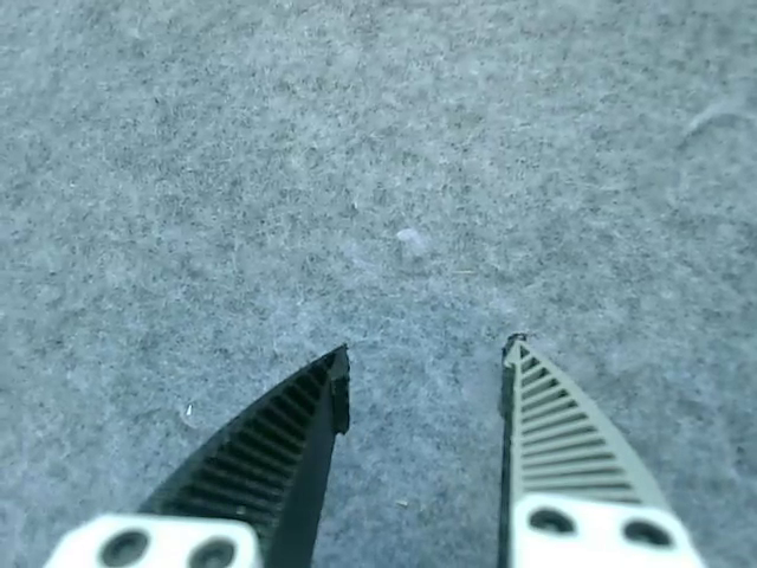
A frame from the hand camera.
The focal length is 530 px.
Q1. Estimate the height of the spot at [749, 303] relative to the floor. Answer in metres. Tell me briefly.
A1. Its height is 0.000 m.

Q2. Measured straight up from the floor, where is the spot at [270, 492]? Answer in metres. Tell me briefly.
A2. Its height is 0.061 m.

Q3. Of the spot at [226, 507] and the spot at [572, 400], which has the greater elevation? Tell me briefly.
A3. The spot at [226, 507] is higher.

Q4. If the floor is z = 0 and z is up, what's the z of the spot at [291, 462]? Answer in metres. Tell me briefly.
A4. It's 0.054 m up.

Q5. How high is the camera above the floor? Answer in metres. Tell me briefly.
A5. The camera is at 0.147 m.

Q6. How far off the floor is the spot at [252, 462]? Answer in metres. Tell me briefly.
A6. It's 0.057 m up.

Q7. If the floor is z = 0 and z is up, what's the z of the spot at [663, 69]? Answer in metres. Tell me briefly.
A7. It's 0.000 m up.

